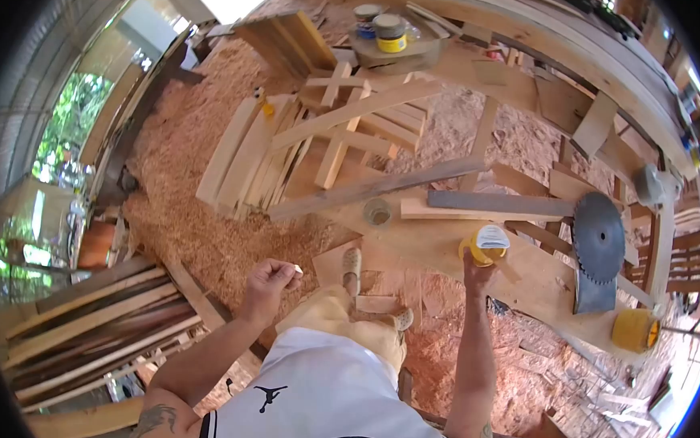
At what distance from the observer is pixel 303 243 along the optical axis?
1.584 meters

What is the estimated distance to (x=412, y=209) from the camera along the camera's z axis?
27.04 inches

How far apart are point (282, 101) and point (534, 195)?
1.344m

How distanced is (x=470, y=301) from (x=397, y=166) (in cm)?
118.1

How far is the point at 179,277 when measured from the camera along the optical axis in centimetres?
166.7

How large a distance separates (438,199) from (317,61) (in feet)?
2.191

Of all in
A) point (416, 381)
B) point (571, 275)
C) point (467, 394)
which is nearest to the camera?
point (467, 394)

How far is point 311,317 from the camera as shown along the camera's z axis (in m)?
0.657

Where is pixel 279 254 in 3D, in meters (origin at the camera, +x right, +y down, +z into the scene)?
(-0.487, 0.240, 1.649)

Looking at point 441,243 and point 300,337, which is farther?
point 441,243

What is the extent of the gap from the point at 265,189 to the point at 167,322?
4.556ft

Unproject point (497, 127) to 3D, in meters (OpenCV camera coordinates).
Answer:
(1.041, -0.663, 1.444)

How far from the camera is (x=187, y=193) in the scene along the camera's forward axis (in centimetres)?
181.6

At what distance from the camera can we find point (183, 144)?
1.846 metres

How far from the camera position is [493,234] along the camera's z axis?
52.2 cm

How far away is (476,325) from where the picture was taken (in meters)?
0.466

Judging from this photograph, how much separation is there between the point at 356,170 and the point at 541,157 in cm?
148.9

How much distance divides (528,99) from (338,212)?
87.8cm

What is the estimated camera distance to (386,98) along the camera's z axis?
27.94 inches

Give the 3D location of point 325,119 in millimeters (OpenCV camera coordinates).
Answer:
(-77, -311, 729)

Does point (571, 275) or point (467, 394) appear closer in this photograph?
point (467, 394)

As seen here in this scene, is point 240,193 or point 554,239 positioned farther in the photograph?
point 240,193

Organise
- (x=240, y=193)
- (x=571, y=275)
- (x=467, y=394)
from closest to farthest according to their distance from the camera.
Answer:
(x=467, y=394) → (x=571, y=275) → (x=240, y=193)
